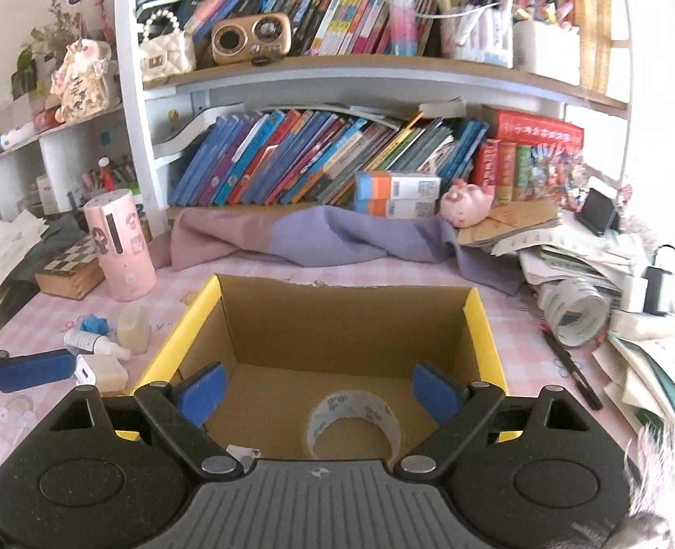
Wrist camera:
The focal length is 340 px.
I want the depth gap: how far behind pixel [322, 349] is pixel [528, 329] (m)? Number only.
0.070
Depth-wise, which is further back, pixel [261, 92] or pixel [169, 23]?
pixel [261, 92]
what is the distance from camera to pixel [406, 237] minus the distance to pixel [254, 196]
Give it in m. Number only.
-0.112
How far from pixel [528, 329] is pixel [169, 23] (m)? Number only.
0.795
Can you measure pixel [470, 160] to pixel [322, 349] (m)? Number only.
0.480
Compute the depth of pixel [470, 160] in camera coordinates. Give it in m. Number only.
0.593
